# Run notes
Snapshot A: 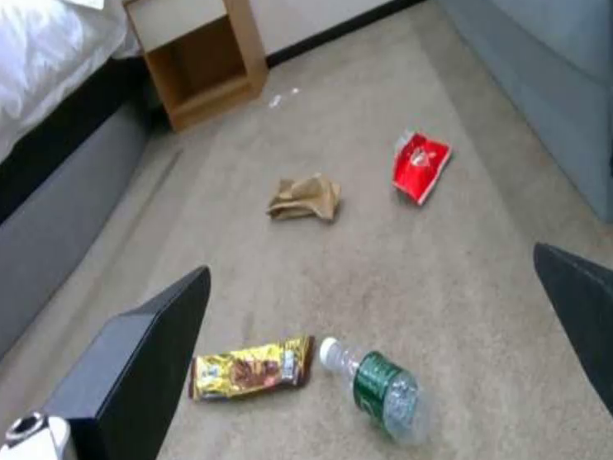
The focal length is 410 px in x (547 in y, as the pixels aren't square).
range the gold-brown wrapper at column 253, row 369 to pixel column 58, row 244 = 83.5 cm
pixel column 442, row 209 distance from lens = 75.2 cm
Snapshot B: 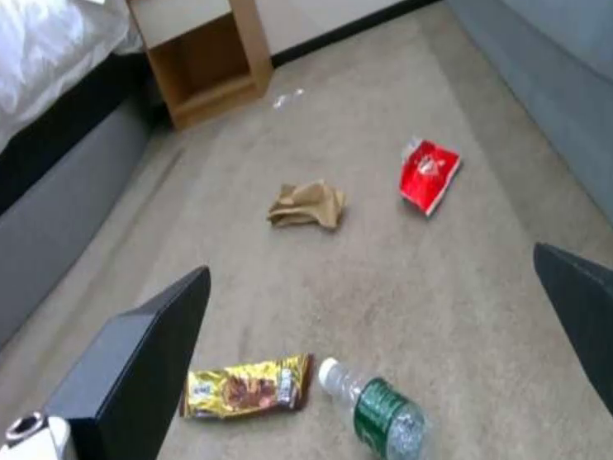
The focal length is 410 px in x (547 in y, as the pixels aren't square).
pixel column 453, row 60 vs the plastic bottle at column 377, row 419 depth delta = 78.3 cm
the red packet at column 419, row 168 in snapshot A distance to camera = 81.3 cm
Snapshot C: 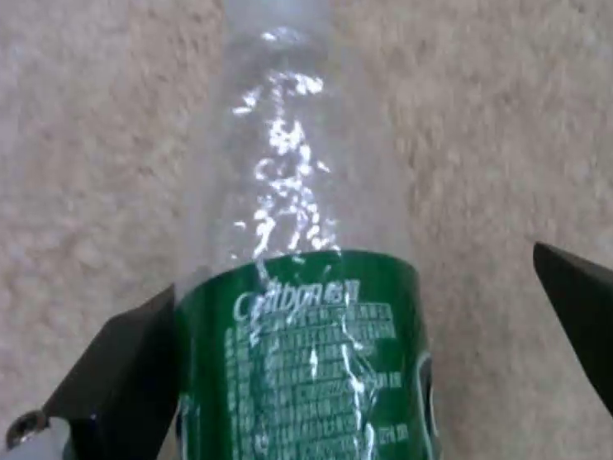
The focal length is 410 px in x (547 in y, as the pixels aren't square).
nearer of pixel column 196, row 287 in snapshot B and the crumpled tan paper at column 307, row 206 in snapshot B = pixel column 196, row 287 in snapshot B
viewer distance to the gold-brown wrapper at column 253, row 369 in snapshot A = 64.5 cm
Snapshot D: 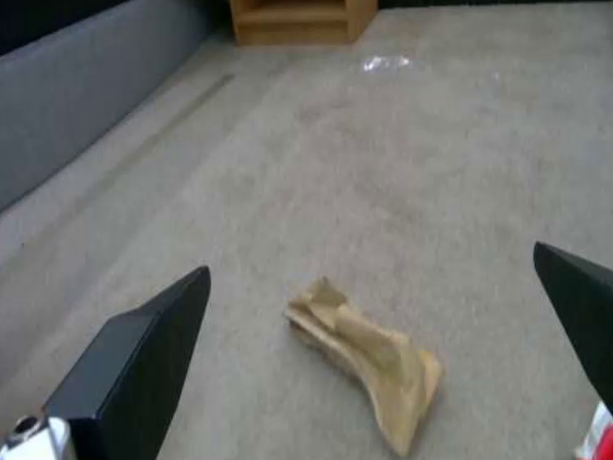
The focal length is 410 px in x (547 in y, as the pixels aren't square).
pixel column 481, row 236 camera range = 54.3 cm
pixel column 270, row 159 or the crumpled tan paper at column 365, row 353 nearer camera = the crumpled tan paper at column 365, row 353
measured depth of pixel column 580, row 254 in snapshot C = 13.6 cm
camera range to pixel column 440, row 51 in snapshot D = 104.9 cm
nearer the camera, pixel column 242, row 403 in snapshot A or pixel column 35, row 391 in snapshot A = pixel column 242, row 403 in snapshot A
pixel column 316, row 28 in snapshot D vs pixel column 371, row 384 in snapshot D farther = pixel column 316, row 28 in snapshot D
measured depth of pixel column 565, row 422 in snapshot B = 41.1 cm
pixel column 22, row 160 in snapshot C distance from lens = 14.4 cm
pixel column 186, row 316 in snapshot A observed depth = 10.6 cm
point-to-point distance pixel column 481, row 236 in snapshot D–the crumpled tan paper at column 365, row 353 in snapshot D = 25.3 cm
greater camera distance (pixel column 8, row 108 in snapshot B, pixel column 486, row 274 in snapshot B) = pixel column 8, row 108 in snapshot B
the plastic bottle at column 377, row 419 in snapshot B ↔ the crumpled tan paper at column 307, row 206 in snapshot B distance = 47.3 cm
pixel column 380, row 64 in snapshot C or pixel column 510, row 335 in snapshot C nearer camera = pixel column 510, row 335 in snapshot C
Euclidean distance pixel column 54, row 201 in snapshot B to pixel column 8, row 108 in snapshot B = 21.1 cm
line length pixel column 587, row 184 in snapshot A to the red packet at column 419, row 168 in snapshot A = 30.6 cm
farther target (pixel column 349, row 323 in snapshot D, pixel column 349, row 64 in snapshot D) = pixel column 349, row 64 in snapshot D
